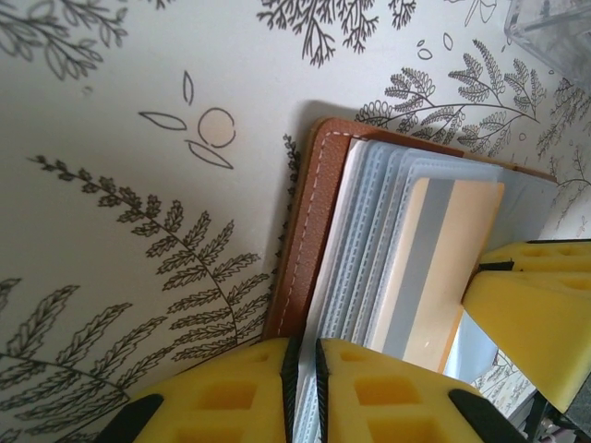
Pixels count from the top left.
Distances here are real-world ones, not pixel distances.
Prompt: Measure pixel (171,245) to pixel (343,100), straight line.
Response: Roughly 49 millimetres in a straight line.

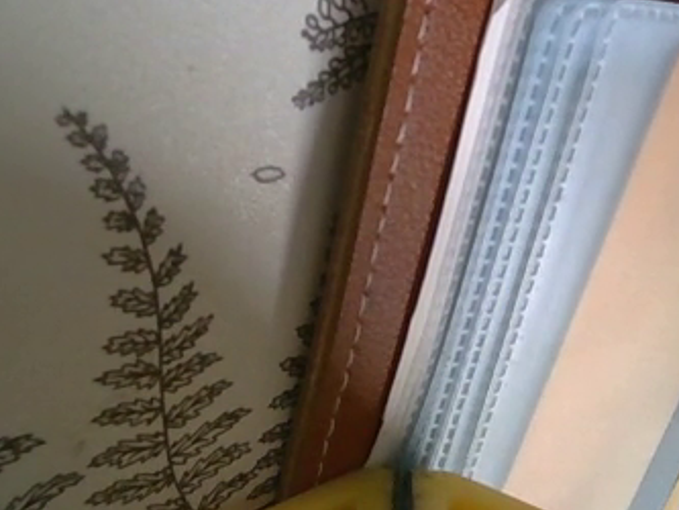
Prompt: Measure pixel (3,298) to pixel (127,274), straight line.
Response: Roughly 9 millimetres in a straight line.

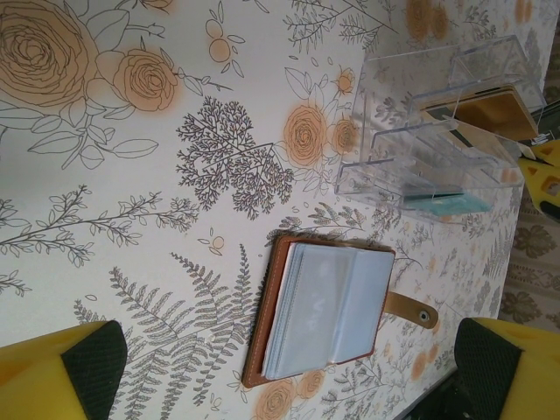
Prompt: Measure pixel (343,166) to pixel (297,61), straight line.
Response: Roughly 84 millimetres in a straight line.

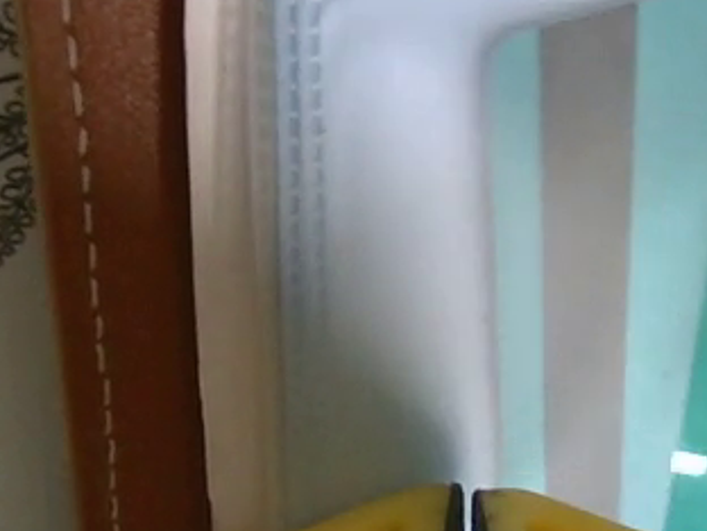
Prompt: Measure pixel (549,509) to pixel (644,241), straight line.
Response: Roughly 35 millimetres in a straight line.

